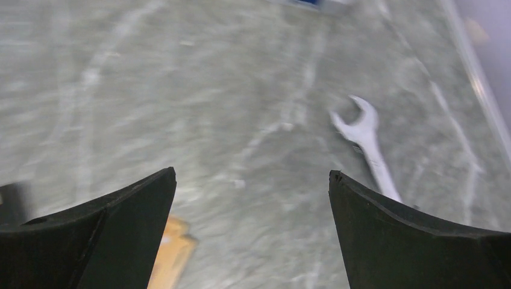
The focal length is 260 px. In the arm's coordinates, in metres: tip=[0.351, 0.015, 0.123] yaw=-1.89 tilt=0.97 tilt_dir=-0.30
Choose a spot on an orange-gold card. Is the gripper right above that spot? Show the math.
Orange-gold card: pixel (178, 245)
Where the gripper would land: (258, 173)
Offset right in the image ≈ -0.077 m
Offset up in the image ≈ -0.069 m
Image right, in the arm's axes = (cos(yaw), sin(yaw)) = (cos(-1.89), sin(-1.89)) = (-0.314, -0.949)
Image up, in the arm's axes = (-sin(yaw), cos(yaw)) = (0.949, -0.314)
Move = offset right × image right + offset up × image up = -0.077 × (-0.314, -0.949) + (-0.069) × (0.949, -0.314) = (-0.041, 0.095) m
New position = tip + move = (0.351, 0.015) + (-0.041, 0.095) = (0.310, 0.110) m
Distance to move = √((-0.041)² + 0.095²) = 0.103 m
Lined up (within 0.02 m)? 0.103 ≥ 0.02, so no
